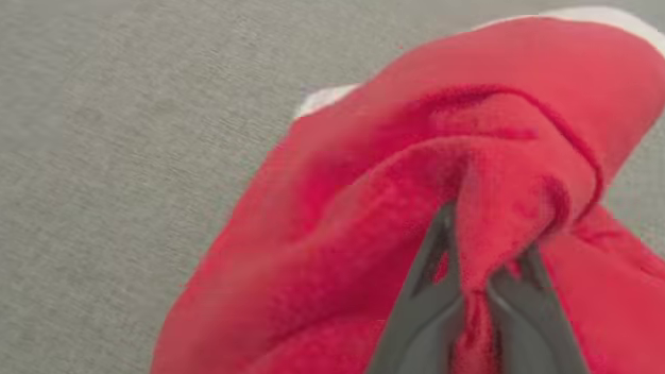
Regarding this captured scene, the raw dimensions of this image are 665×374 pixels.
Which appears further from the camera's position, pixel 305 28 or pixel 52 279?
pixel 305 28

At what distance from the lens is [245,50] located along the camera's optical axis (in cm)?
29.8

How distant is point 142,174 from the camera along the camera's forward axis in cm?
26.6

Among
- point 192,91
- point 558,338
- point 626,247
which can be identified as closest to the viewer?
point 558,338

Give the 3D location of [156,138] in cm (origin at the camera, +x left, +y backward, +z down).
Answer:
(8.0, -27.4, -2.3)

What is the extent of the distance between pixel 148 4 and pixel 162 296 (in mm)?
168

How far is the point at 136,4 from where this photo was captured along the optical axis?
317 mm

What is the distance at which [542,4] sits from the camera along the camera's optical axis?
0.318m

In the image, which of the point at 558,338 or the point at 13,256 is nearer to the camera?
the point at 558,338

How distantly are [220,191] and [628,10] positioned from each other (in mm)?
283

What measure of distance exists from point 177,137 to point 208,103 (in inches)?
0.90

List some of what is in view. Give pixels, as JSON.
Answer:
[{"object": "garment", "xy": [480, 167]}]

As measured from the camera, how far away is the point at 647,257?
0.221m

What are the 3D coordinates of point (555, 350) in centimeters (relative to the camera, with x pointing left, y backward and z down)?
(-2.9, -6.4, 2.2)

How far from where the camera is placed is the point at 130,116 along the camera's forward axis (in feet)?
0.920

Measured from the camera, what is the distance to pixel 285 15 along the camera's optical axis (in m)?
0.311

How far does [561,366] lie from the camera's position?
0.203 ft

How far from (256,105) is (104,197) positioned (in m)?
0.078
